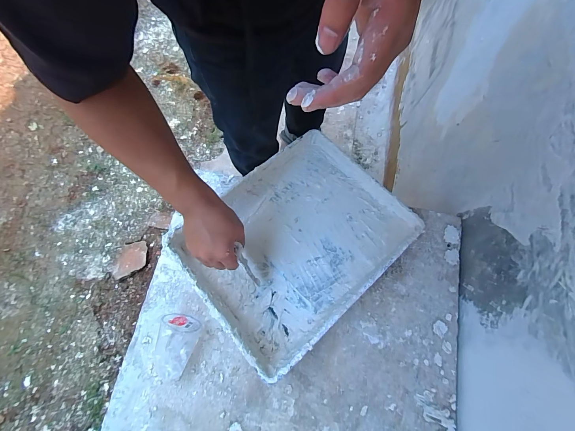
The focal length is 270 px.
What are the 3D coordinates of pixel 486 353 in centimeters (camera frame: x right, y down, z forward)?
(29.2, 20.3, 39.9)

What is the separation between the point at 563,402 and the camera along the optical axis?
29.3 centimetres

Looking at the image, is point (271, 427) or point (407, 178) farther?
point (407, 178)

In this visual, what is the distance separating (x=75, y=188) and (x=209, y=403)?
47.47 inches

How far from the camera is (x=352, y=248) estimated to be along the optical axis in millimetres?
479

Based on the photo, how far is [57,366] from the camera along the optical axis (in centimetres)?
102.5

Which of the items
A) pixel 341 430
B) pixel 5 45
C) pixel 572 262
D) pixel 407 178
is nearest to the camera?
pixel 572 262

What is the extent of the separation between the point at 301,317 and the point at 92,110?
1.310ft

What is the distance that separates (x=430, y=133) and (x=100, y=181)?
1.327m

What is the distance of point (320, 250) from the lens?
0.482 meters

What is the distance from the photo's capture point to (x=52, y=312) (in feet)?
3.538

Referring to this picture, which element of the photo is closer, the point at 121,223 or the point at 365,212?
the point at 365,212

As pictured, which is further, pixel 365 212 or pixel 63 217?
pixel 63 217

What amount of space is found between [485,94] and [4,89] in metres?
2.025

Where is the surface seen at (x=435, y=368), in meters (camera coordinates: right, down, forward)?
(0.240, 0.249, 0.442)

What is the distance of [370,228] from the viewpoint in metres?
0.486

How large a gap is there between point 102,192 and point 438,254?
1.320 m

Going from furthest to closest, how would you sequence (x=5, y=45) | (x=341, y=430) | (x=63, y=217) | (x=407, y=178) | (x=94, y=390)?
1. (x=5, y=45)
2. (x=63, y=217)
3. (x=94, y=390)
4. (x=407, y=178)
5. (x=341, y=430)

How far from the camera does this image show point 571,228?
1.046ft

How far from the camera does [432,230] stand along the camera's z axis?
500 millimetres

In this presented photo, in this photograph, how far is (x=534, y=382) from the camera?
1.068ft

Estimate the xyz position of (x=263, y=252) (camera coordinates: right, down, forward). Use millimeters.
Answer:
(-43, 66, 486)

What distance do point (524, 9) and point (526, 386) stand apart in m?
0.596
